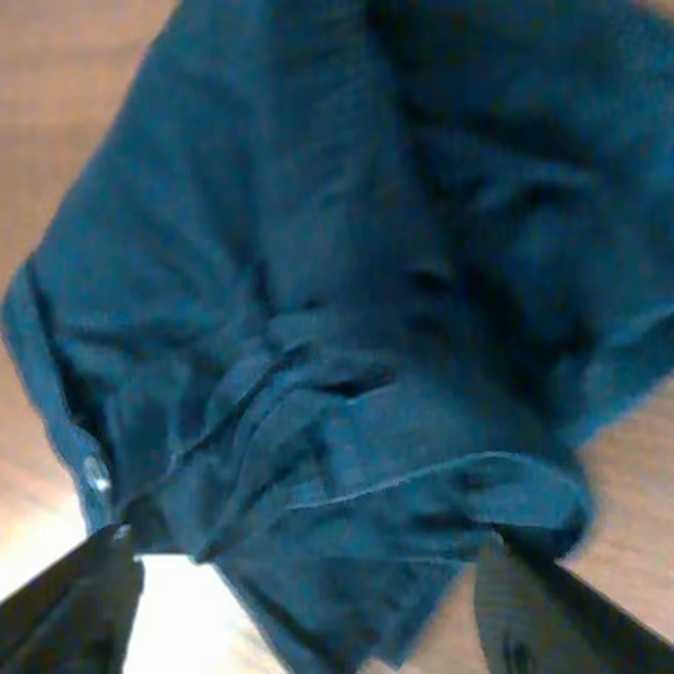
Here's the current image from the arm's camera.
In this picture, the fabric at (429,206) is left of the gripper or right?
right

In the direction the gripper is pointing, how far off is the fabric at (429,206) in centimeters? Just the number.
14.9

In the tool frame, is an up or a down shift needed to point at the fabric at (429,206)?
up

